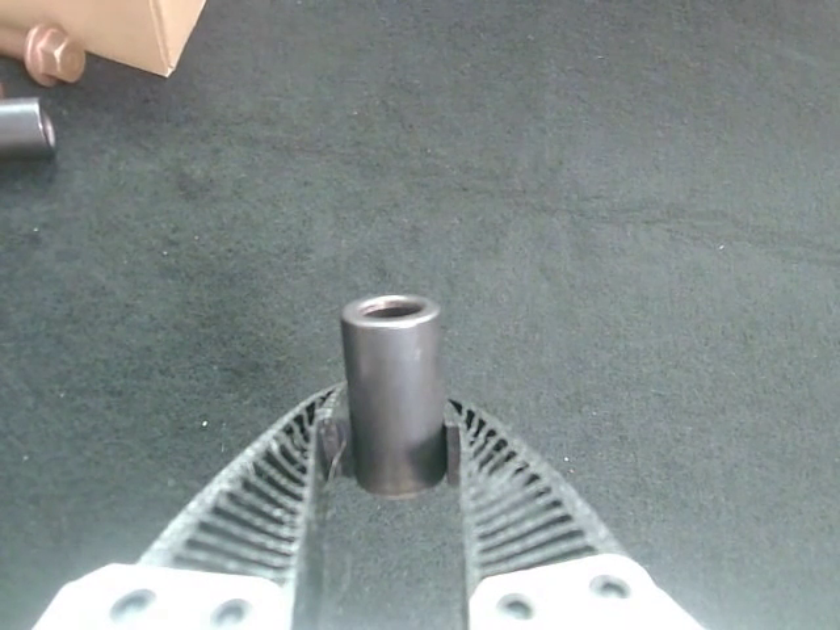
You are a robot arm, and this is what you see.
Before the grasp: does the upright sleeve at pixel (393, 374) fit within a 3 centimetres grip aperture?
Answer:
Yes.
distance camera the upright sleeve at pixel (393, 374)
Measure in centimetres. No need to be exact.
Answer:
About 11 centimetres from the camera.
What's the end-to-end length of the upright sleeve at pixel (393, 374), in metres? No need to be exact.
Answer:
Approximately 0.04 metres.
